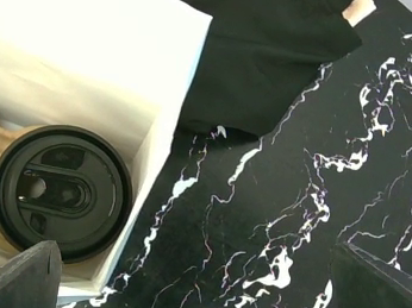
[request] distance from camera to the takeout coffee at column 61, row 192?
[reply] 29.0 centimeters.
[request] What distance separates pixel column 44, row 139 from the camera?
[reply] 29.4 centimeters.
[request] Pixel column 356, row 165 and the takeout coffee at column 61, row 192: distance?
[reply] 32.6 centimeters.
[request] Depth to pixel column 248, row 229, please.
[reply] 44.8 centimeters.
